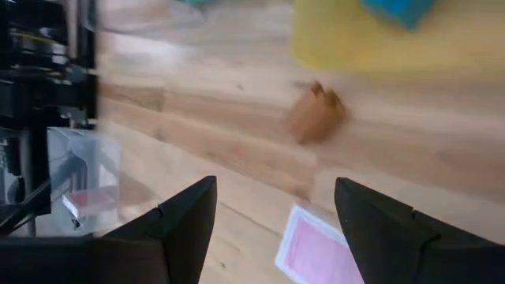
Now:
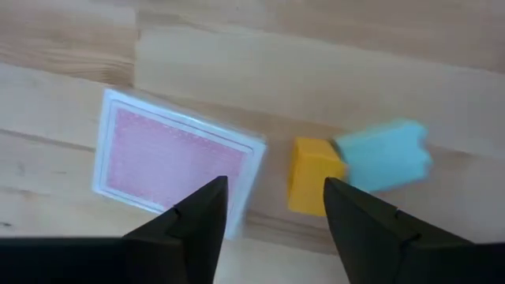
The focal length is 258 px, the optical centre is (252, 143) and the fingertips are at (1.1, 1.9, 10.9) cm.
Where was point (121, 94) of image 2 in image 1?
[302, 209]
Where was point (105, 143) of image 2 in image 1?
[288, 236]
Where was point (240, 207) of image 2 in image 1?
out of view
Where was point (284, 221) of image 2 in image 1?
out of view
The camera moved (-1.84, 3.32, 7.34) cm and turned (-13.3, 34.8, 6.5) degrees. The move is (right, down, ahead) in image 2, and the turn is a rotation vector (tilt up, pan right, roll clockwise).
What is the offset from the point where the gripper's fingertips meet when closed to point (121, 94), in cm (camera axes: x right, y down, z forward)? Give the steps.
Same point in image 1: (302, 209)
Lens distortion: small
Without the rotation = (302, 209) rotated by (13.3, -34.8, -6.5) degrees = (143, 151)
Parallax in y = 151 − 94 = 57 px
Pixels from centre = 151 − 143 = 8 px
Depth = (focal length × move down − pixels from centre × move ahead) ÷ parallax = (258 × 3.32 − 8 × 7.34) ÷ 57 = (856.56 − 58.72) ÷ 57 = 797.84 ÷ 57 = 14.0 cm
Right of the camera = (x − centre x) × depth ÷ focal length = (121 − 252) × 14.0 ÷ 258 = -7.1 cm
Down from the camera = (y − centre y) × depth ÷ focal length = (94 − 143) × 14.0 ÷ 258 = -2.7 cm
From the fingertips = (right, down, depth) − fingertips = (-7.1, -2.7, 14.0) − (1.1, 1.9, 10.9) = (-8.2, -4.6, 3.1) cm
Between the fingers? no
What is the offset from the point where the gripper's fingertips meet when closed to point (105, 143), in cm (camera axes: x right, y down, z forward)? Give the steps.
Same point in image 1: (288, 236)
Lens distortion: small
Without the rotation = (288, 236) rotated by (13.3, -34.8, -6.5) degrees = (132, 181)
Parallax in y = 181 − 143 = 38 px
Pixels from centre = 181 − 143 = 38 px
Depth = (focal length × move down − pixels from centre × move ahead) ÷ parallax = (258 × 3.32 − 38 × 7.34) ÷ 38 = (856.56 − 278.92) ÷ 38 = 577.64 ÷ 38 = 15.2 cm
Right of the camera = (x − centre x) × depth ÷ focal length = (105 − 252) × 15.2 ÷ 258 = -8.7 cm
Down from the camera = (y − centre y) × depth ÷ focal length = (143 − 143) × 15.2 ÷ 258 = 0.0 cm
From the fingertips = (right, down, depth) − fingertips = (-8.7, 0.0, 15.2) − (1.1, 1.9, 10.9) = (-9.8, -1.9, 4.3) cm
Between the fingers? no
